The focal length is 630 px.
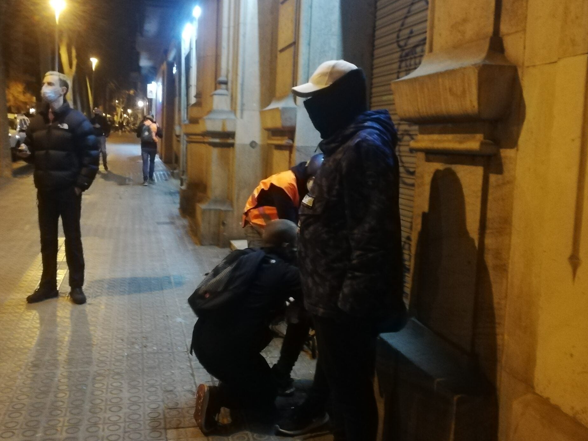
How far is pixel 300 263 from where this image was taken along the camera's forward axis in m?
2.97

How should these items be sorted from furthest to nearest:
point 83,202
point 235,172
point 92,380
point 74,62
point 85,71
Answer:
point 85,71 > point 74,62 > point 83,202 > point 235,172 > point 92,380

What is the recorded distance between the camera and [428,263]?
10.2ft

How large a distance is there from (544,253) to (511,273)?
267 mm

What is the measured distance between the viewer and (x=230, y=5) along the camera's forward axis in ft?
31.0

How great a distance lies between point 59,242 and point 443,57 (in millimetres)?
7143

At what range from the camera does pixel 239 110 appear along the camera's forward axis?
29.3 ft

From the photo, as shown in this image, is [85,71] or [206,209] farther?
[85,71]

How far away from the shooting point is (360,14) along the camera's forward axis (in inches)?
220

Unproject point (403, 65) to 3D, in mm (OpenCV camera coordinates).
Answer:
(812, -1152, 4712)

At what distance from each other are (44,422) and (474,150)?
9.32ft

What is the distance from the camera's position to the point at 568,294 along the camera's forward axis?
2.21 m

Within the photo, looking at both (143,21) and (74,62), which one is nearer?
(143,21)

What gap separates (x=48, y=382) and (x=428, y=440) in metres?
2.66

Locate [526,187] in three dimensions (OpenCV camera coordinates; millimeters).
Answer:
(882, -127, 2468)

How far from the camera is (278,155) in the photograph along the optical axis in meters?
6.56

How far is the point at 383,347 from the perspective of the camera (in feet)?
10.2

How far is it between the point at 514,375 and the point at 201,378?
245 centimetres

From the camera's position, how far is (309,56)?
5.64 meters

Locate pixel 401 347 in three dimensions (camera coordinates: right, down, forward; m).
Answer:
(0.49, 0.59, 2.99)

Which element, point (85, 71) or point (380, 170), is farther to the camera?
point (85, 71)

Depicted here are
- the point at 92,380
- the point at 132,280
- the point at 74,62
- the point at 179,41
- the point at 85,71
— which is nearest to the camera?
the point at 92,380

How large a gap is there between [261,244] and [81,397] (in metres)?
1.51
